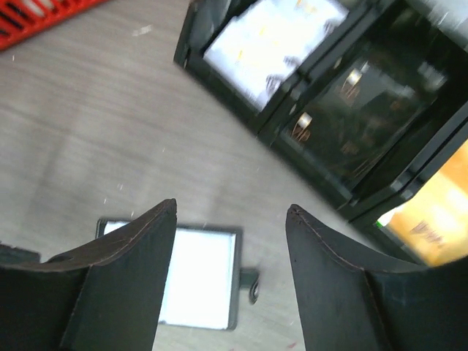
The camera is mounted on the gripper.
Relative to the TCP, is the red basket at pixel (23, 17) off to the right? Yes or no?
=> No.
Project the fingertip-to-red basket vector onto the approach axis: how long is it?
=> 24.6 centimetres.
